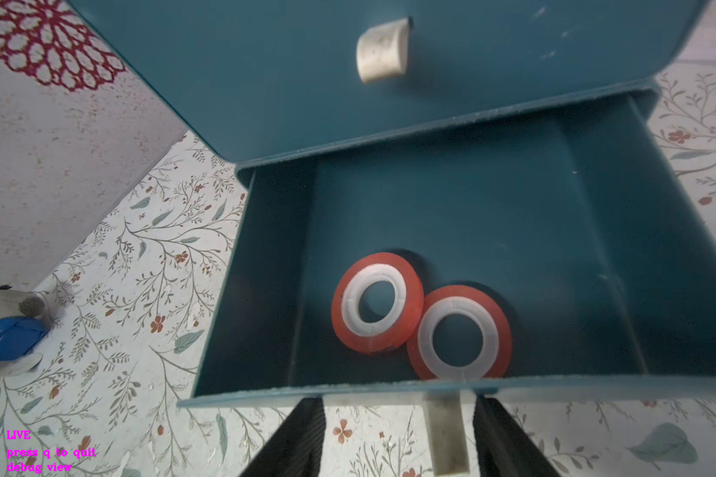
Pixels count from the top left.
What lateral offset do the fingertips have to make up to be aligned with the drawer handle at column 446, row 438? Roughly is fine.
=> Right: 2 cm.
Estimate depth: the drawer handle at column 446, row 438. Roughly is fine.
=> 11 cm.
